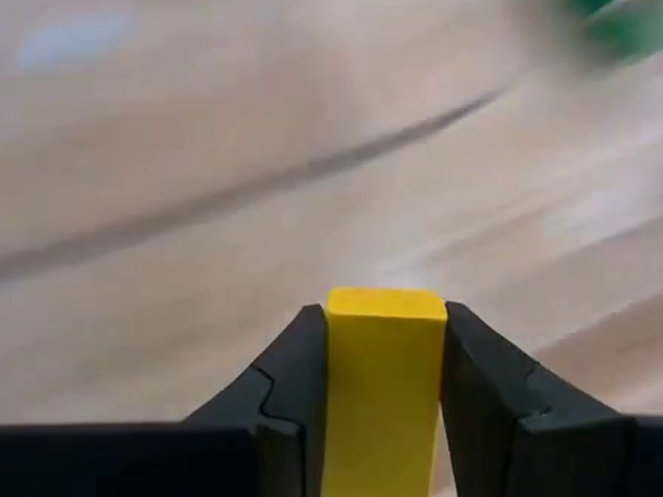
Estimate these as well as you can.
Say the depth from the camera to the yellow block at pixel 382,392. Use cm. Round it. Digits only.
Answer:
9
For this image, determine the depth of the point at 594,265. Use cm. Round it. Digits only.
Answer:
29
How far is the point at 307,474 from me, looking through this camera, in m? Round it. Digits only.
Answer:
0.07
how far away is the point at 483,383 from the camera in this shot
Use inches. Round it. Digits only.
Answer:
3
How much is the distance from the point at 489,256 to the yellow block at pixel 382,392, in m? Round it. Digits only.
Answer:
0.19
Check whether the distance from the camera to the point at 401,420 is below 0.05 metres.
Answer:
no
